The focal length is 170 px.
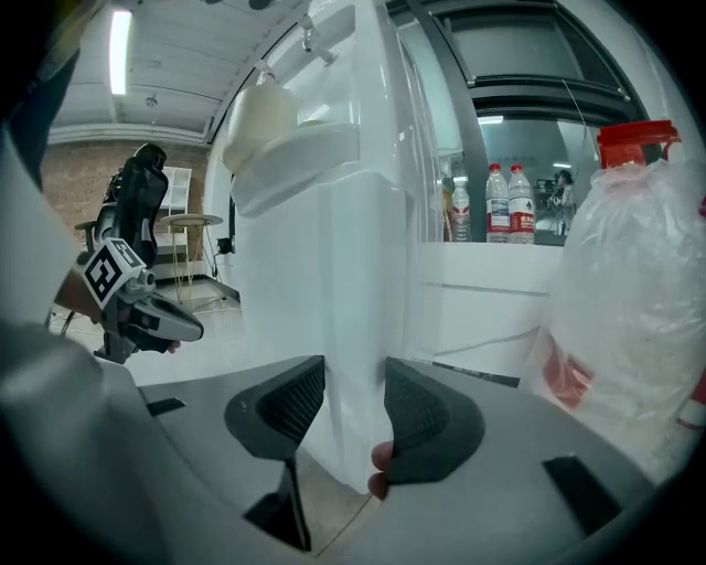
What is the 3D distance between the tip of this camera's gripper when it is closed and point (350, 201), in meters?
0.101

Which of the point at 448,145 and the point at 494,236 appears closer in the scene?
the point at 494,236

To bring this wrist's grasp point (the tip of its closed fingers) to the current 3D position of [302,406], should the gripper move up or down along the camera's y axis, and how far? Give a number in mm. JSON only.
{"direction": "down", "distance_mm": 24}

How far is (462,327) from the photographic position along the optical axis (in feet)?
1.051

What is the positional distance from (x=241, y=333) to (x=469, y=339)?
87.7cm

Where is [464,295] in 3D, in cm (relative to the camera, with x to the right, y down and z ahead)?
(23.3, 4.0, 31.4)

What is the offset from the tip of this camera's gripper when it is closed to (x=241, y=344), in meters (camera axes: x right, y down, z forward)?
(-0.457, 0.230, 0.474)

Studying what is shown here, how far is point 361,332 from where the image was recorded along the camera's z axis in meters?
0.104

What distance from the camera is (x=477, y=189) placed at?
1.455ft

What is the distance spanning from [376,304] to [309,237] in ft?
0.215

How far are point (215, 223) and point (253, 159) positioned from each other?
1466 millimetres

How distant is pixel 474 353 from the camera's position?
306 millimetres

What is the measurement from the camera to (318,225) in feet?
0.364

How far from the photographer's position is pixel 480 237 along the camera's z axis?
453mm

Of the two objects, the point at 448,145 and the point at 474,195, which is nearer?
the point at 474,195

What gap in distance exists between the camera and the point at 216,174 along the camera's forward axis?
1.680 m

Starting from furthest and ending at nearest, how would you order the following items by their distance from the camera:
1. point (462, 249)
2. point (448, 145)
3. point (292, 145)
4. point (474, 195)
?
point (448, 145) → point (474, 195) → point (462, 249) → point (292, 145)

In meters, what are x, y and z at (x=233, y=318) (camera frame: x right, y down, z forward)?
(-0.716, 0.251, 0.848)

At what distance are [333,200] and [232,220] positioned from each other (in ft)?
8.469

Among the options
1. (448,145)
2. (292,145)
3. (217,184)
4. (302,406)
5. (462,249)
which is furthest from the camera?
(217,184)

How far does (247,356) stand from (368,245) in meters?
0.645

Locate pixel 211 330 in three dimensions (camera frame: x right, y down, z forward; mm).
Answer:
(-712, 272, 661)

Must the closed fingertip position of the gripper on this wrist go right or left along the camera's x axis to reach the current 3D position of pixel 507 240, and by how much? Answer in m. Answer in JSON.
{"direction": "right", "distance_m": 0.393}

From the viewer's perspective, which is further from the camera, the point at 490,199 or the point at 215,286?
the point at 215,286

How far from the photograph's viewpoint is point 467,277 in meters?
0.309

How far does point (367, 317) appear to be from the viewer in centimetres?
10.3

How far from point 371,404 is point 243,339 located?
74.7 cm
